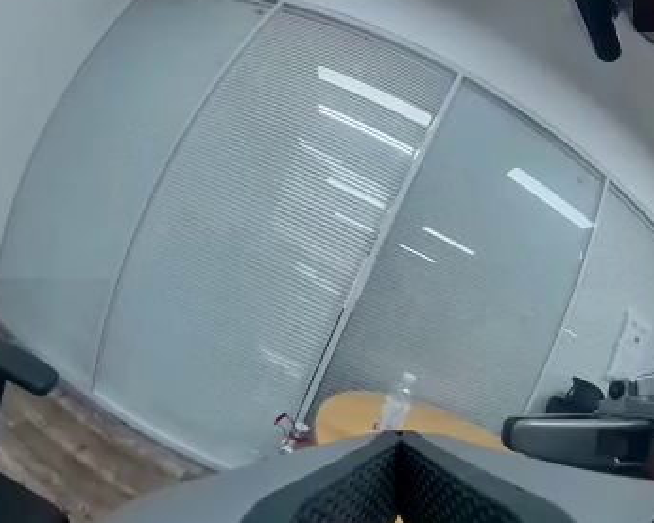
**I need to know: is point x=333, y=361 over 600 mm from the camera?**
Yes.

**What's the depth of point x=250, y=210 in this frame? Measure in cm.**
It's roughly 134.1 cm from the lens.

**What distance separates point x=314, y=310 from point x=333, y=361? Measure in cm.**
I'd say 24.6 cm.

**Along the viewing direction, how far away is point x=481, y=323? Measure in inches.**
The camera is 47.0 in from point x=481, y=323.

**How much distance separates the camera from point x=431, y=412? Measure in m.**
Maybe 1.077 m.

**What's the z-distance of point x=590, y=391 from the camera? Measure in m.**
Roughly 0.970 m.

